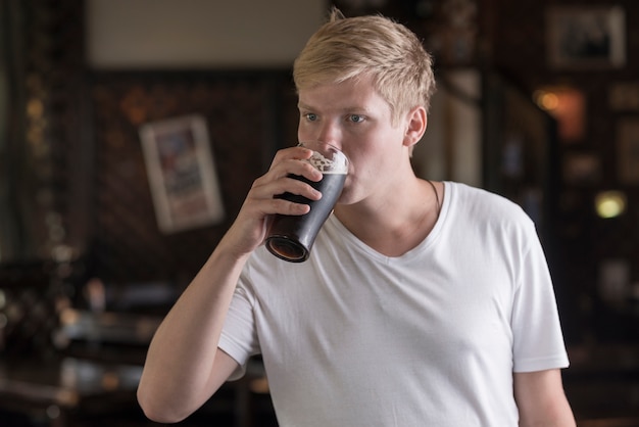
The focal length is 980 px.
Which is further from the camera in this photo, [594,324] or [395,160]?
[594,324]

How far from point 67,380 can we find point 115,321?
601mm

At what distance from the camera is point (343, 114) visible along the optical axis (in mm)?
1421

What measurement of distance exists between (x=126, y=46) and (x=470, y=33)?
2542 millimetres

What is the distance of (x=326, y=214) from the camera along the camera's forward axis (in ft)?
4.50

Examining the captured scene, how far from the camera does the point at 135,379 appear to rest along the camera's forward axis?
3803 mm

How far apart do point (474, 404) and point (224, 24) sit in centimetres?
592

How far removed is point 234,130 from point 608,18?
293 centimetres

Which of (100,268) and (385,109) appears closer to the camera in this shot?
(385,109)

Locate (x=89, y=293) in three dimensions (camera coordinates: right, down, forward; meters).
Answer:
(-1.45, 0.50, 6.13)

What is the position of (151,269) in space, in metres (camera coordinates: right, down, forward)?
(-1.22, 0.40, 7.08)

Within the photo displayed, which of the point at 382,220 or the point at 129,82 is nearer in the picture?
the point at 382,220

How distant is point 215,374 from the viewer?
152 centimetres

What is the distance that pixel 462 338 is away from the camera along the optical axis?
146 cm

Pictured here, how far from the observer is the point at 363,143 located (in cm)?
143

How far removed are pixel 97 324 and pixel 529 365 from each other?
3.15 m

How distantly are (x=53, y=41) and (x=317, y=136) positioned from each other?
5.91m

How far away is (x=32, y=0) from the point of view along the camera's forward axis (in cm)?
682

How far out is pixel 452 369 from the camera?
1455mm

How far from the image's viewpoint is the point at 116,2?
698cm

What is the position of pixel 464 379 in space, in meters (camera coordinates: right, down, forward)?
(0.22, 0.25, 1.46)
